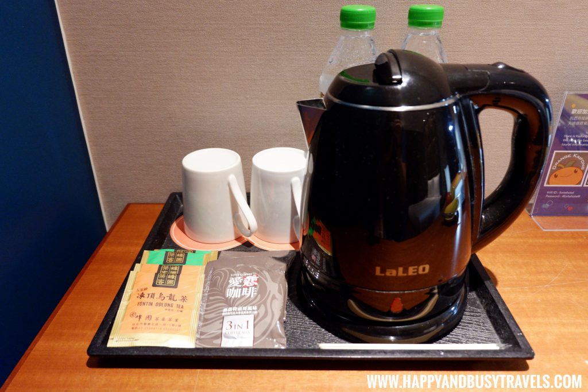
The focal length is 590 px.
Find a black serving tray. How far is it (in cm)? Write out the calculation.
Location: (310, 337)
Edge pixels: (108, 309), (529, 344)
Apparent size = √((529 - 108)² + (344 - 309)²) = 422 px
Physical size ≈ 34.8 cm
Depth = focal length · physical size / apparent size = 590 · 34.8 / 422 = 48.7 cm
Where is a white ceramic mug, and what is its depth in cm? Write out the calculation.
Location: (278, 194)
Edge pixels: (277, 243), (279, 147)
Apparent size = √((279 - 277)² + (243 - 147)²) = 96 px
Physical size ≈ 9.4 cm
Depth = focal length · physical size / apparent size = 590 · 9.4 / 96 = 57.8 cm
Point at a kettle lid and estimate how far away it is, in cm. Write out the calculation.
Location: (393, 81)
Edge pixels: (329, 87), (447, 78)
Apparent size = √((447 - 329)² + (87 - 78)²) = 118 px
Physical size ≈ 8.4 cm
Depth = focal length · physical size / apparent size = 590 · 8.4 / 118 = 42.0 cm
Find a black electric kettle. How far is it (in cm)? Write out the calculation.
Location: (408, 191)
Edge pixels: (344, 337), (464, 66)
Apparent size = √((464 - 344)² + (337 - 66)²) = 296 px
Physical size ≈ 22.1 cm
Depth = focal length · physical size / apparent size = 590 · 22.1 / 296 = 44.1 cm
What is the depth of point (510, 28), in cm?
59.2
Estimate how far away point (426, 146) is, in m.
0.420
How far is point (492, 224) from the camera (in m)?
0.485
